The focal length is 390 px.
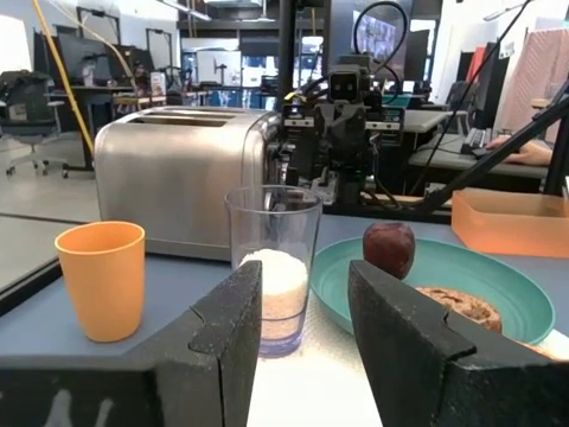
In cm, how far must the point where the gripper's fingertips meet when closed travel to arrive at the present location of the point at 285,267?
22.7

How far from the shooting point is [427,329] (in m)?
0.067

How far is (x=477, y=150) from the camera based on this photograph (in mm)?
1047

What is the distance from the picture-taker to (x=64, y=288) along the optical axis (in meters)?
0.474

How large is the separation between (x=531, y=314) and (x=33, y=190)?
14.246ft

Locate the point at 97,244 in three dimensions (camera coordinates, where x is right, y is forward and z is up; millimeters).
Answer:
(-194, 390, -33)

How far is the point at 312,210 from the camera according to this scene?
0.326 meters

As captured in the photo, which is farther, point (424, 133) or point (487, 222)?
point (424, 133)

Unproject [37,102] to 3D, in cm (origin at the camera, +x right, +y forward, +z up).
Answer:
(-265.3, 400.9, 118.8)

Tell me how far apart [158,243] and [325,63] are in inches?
27.34

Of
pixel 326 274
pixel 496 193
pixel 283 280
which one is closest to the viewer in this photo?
pixel 283 280

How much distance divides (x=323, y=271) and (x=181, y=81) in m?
4.699

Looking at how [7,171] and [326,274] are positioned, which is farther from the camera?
[7,171]

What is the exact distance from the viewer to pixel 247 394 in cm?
8.2

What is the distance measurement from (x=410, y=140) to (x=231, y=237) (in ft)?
2.659

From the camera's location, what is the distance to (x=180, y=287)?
1.593 ft

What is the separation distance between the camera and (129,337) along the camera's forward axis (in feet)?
1.278

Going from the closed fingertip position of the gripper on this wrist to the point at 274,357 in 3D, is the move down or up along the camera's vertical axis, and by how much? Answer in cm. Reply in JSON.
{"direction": "down", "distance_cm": 11.8}

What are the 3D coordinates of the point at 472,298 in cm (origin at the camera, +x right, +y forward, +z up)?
(20.6, 42.5, -9.3)

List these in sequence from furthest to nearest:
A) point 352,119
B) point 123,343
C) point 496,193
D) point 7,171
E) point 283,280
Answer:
point 7,171, point 496,193, point 352,119, point 123,343, point 283,280

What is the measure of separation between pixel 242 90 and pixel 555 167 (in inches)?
169.52

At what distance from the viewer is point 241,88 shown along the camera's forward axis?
183.20 inches

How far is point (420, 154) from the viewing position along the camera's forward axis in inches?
41.14

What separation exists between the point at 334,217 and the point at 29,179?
4394 mm

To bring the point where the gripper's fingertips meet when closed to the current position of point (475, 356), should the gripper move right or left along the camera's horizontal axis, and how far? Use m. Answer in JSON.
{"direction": "right", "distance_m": 0.023}

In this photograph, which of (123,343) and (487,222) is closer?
(123,343)

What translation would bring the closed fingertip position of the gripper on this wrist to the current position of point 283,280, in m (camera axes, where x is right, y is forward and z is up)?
(-0.007, 0.229, -0.039)
